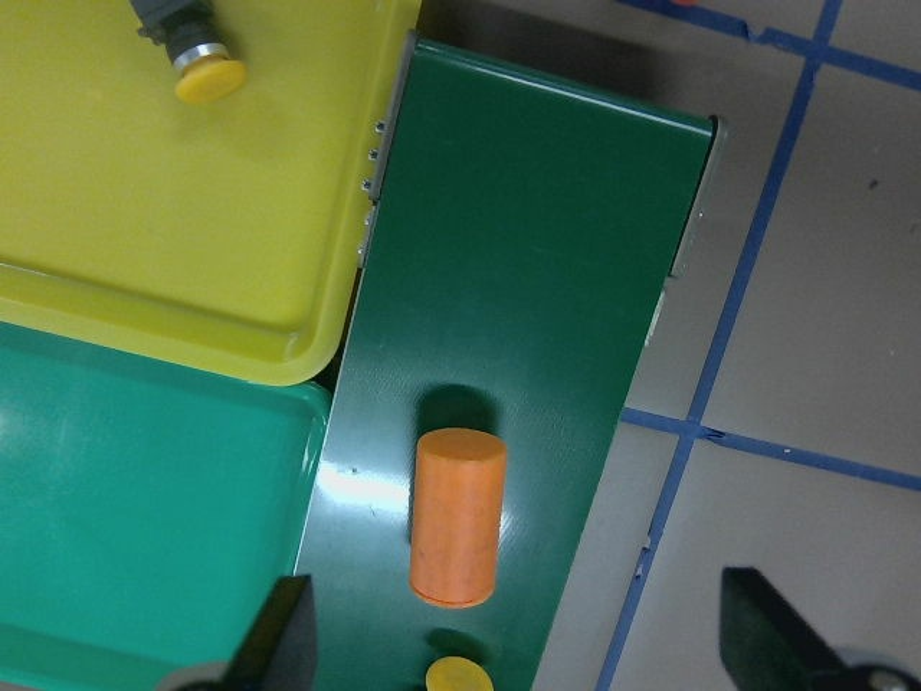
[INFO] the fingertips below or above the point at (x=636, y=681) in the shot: above
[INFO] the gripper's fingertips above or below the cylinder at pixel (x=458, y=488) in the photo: below
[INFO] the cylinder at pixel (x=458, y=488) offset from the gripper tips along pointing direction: 7 inches
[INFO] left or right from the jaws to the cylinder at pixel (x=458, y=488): left
